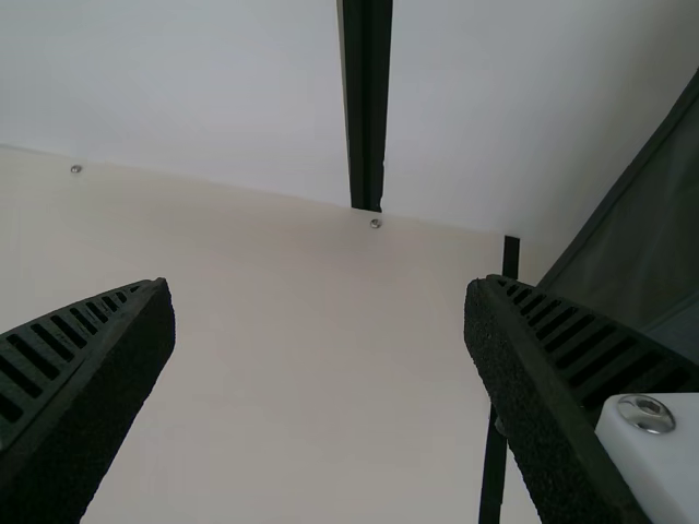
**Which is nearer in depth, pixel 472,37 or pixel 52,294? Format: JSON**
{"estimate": "pixel 472,37"}

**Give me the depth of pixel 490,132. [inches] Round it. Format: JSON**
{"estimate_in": 16}

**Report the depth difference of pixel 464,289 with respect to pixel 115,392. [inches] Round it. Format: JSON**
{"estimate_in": 16}

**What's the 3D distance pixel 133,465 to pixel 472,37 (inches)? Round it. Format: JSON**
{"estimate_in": 19}

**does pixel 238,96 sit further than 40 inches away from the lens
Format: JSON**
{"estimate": false}

